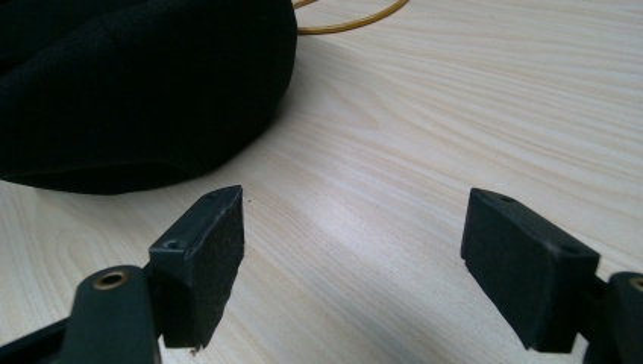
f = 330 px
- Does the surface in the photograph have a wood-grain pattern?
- Yes, it does.
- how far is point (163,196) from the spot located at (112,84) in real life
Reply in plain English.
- 7.9 centimeters
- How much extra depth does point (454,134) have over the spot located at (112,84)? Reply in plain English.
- 5.2 centimeters more distance.
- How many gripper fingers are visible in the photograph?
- Two gripper fingers are visible.
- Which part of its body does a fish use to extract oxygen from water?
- Its gills.
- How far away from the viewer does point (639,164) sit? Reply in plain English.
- Point (639,164) sits about 16.1 centimeters away.
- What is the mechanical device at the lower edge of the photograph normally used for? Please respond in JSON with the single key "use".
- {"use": "grasping and holding objects"}
